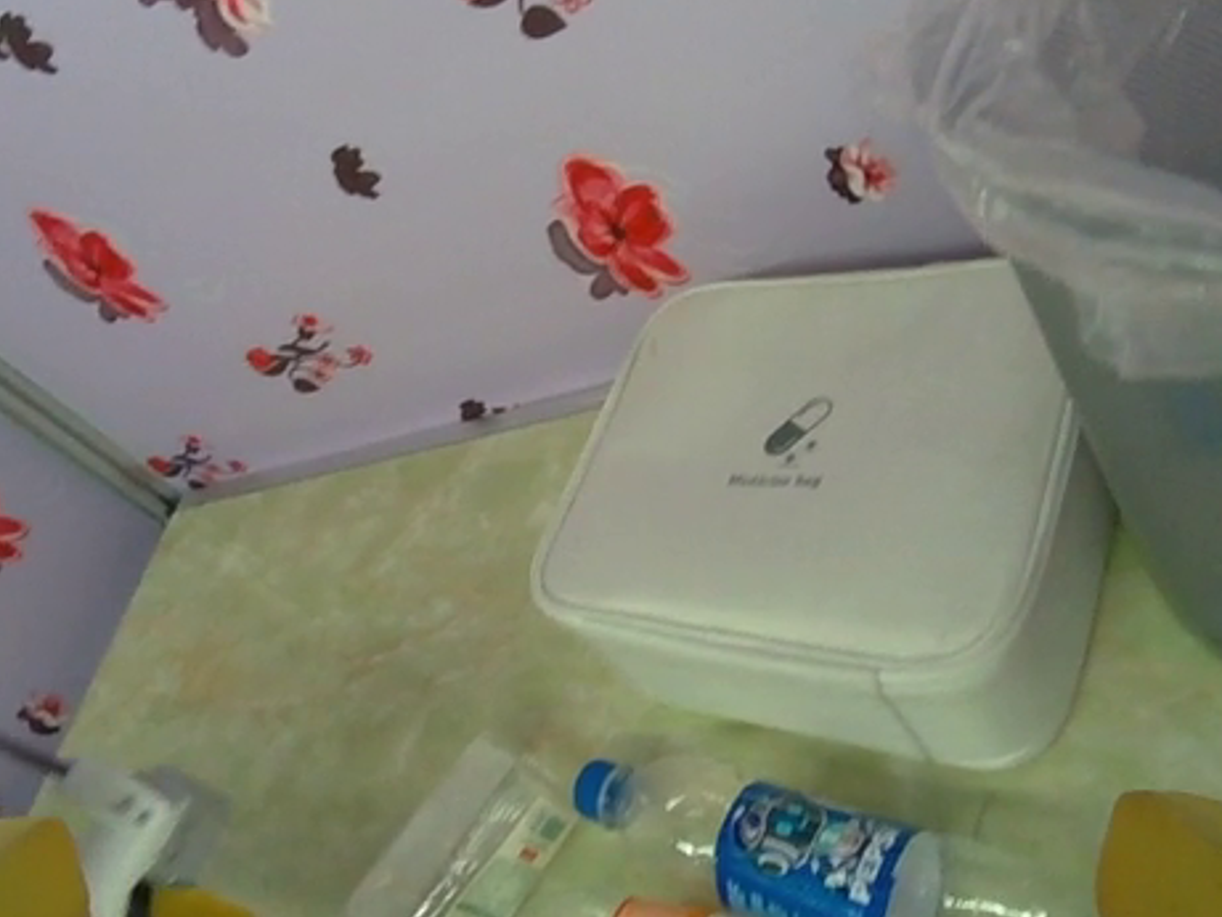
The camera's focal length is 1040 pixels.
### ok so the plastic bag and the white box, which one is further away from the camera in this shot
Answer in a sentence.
The white box, it's more distant.

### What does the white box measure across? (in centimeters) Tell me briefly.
Looks like 26.4 cm.

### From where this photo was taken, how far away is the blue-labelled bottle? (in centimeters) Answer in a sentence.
It's 38.9 cm away.

